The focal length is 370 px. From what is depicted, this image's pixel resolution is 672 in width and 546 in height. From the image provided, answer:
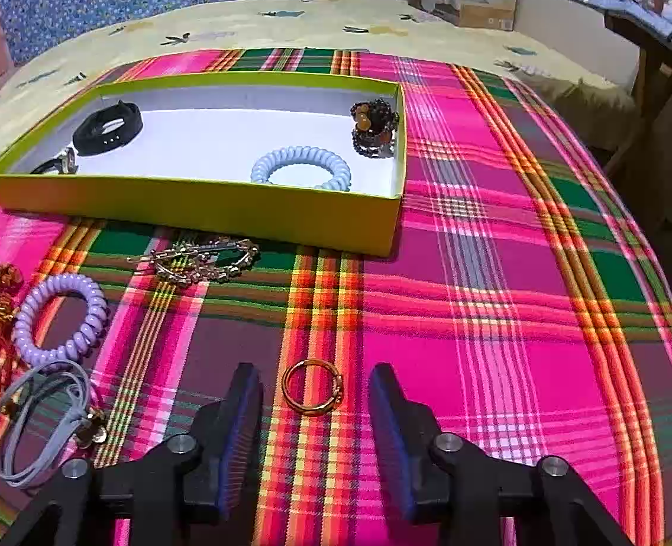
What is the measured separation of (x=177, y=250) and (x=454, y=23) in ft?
4.66

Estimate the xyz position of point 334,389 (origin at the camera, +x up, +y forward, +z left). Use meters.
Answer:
(-0.040, 0.122, 0.000)

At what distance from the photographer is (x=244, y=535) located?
0.09 metres

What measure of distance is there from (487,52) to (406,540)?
1.06 m

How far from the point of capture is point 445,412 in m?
0.12

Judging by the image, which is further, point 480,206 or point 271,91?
point 271,91

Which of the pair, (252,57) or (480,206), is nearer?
(480,206)

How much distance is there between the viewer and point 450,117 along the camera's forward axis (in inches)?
11.02

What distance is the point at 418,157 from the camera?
23.1 cm

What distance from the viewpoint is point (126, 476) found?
6.2 centimetres

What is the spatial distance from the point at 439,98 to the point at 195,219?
26.0cm

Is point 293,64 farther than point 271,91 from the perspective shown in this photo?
Yes

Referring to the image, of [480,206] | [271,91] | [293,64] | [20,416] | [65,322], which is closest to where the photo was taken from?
[20,416]

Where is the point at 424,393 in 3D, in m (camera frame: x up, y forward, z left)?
(-0.043, 0.124, -0.032)

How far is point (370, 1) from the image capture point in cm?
117.2

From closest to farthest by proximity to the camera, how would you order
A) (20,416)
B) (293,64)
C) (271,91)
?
(20,416)
(271,91)
(293,64)

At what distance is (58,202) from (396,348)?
200 mm

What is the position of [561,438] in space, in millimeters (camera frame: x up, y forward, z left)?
(-63, 111, -89)

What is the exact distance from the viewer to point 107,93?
260mm

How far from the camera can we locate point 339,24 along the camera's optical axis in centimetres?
86.6

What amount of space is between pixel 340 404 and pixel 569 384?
9.9 cm

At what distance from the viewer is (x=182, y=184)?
5.72 inches

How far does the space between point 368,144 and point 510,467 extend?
0.649 feet
